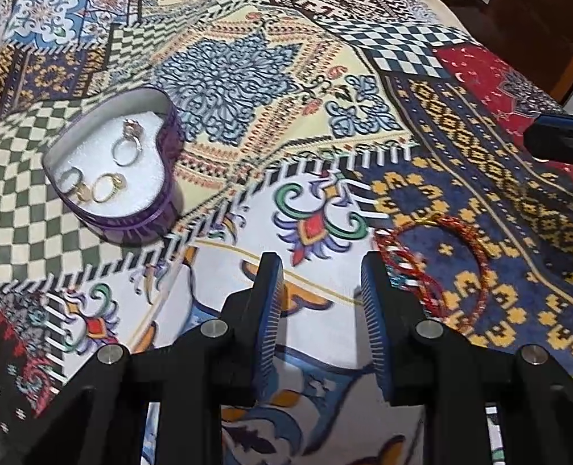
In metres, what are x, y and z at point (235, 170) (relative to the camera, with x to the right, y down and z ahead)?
(-0.032, -0.037, 0.212)

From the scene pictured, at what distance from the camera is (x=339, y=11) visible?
0.351 m

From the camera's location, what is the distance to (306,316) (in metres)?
0.148

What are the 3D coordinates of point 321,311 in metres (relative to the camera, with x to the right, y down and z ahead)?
(0.014, 0.034, 0.149)

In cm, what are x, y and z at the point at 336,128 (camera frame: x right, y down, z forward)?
(3.0, -6.3, 20.3)

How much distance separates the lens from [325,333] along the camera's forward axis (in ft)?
0.470

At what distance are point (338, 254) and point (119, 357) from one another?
11.0 centimetres

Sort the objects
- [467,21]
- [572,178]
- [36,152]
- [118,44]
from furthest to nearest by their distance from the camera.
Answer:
[467,21] > [118,44] > [36,152] > [572,178]

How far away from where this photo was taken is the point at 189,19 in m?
0.351

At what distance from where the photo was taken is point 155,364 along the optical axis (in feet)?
0.256

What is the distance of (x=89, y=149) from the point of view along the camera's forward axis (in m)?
0.207

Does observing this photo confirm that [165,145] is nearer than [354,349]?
No

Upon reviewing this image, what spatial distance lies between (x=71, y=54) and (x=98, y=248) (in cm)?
29.6

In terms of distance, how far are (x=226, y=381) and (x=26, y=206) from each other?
0.740ft

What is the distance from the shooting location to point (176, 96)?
24.7 cm

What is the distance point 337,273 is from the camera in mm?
157

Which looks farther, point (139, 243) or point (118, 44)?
point (118, 44)

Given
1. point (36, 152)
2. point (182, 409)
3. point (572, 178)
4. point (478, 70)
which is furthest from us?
point (478, 70)

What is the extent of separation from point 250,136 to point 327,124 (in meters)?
0.054

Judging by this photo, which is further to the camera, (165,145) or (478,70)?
(478,70)

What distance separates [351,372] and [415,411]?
0.100 ft

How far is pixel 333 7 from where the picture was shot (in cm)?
35.3

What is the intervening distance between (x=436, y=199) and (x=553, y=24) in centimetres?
186.3
